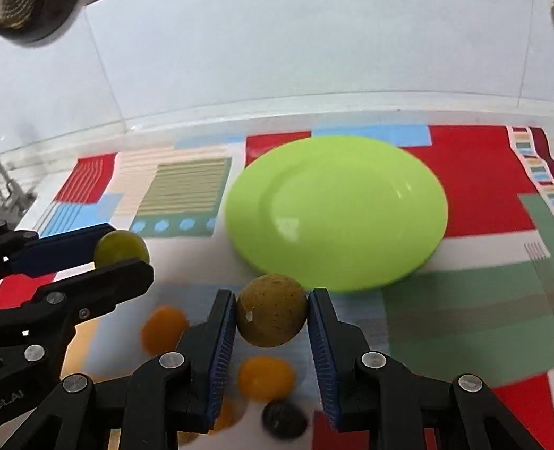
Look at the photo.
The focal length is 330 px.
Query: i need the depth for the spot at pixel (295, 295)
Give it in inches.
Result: 4.5 inches.
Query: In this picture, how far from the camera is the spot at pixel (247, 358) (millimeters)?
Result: 230 millimeters.
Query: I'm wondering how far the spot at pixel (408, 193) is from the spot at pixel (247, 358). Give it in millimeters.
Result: 220 millimeters.
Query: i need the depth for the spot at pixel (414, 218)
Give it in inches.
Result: 11.4 inches.
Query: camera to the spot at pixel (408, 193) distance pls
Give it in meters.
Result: 0.313 meters.
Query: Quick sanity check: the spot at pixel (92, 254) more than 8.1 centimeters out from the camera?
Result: Yes.
